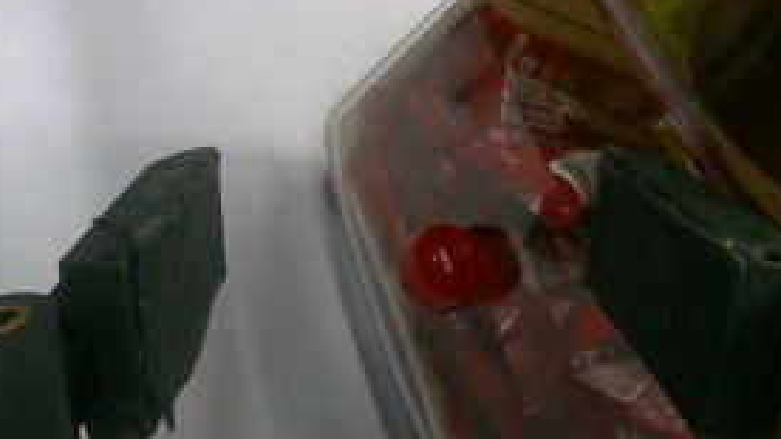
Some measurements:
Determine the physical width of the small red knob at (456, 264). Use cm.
1.6 cm

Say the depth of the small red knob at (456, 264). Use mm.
118 mm

